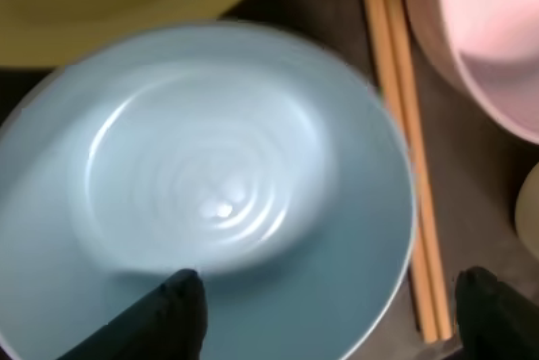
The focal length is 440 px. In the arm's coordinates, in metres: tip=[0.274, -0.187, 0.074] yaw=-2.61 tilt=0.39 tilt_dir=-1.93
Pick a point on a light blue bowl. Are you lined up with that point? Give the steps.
Light blue bowl: at (191, 190)
Going straight down, the gripper lands at: (261, 180)
Offset right in the image ≈ -0.027 m
Offset up in the image ≈ -0.003 m
Image right, in the arm's axes = (cos(yaw), sin(yaw)) = (cos(-2.61), sin(-2.61)) = (-0.862, -0.507)
Image up, in the arm's axes = (-sin(yaw), cos(yaw)) = (0.507, -0.862)
Move = offset right * image right + offset up * image up = -0.027 * (-0.862, -0.507) + (-0.003) * (0.507, -0.862) = (0.022, 0.016) m
Target = tip + move = (0.274, -0.187) + (0.022, 0.016) = (0.296, -0.171) m
Distance to move = sqrt(0.022^2 + 0.016^2) = 0.027 m
Lined up (within 0.02 m)? 0.027 >= 0.02, so no
